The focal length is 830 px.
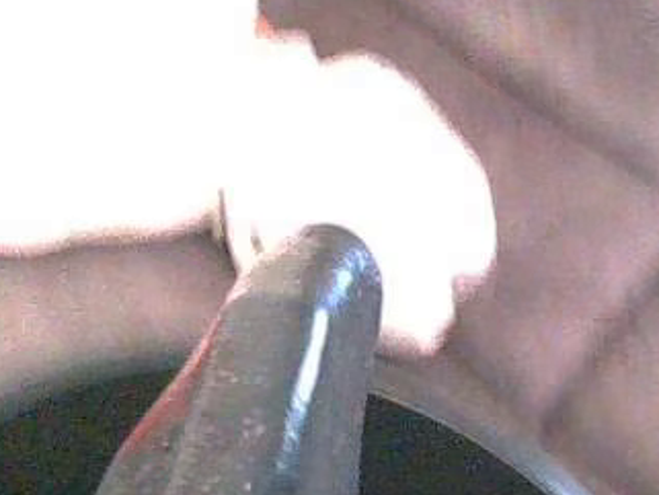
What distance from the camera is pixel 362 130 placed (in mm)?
867

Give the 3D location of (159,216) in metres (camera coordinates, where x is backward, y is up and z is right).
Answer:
(-0.895, 0.031, -0.176)

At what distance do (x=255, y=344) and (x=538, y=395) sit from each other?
0.90 meters

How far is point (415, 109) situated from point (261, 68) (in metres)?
0.18

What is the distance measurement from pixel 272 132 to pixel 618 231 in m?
0.40

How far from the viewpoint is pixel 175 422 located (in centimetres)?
6.5

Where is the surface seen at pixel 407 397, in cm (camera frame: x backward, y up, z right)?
(-37.8, -7.0, 3.7)

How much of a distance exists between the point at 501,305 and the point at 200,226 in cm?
35.6

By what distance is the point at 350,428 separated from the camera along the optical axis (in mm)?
74

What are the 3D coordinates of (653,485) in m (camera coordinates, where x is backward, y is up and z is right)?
(-0.847, -0.259, 0.351)

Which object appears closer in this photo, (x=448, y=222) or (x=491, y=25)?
(x=448, y=222)

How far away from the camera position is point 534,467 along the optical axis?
35.8 cm

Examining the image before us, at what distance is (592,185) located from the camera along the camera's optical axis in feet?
3.05

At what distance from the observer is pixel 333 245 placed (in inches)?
3.53

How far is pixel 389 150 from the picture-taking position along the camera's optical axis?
855mm

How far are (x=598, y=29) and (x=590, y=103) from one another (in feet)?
0.31

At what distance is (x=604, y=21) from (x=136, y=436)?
1.00 m

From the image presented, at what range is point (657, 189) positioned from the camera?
2.961 ft

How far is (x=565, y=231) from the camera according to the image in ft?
3.04
